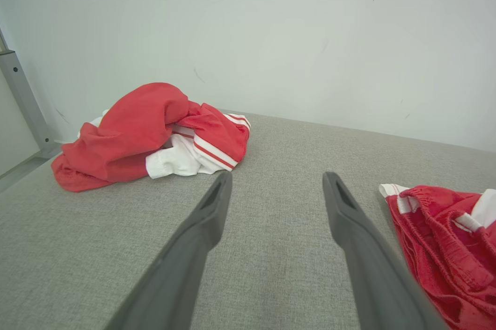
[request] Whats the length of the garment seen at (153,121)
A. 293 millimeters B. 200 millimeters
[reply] B
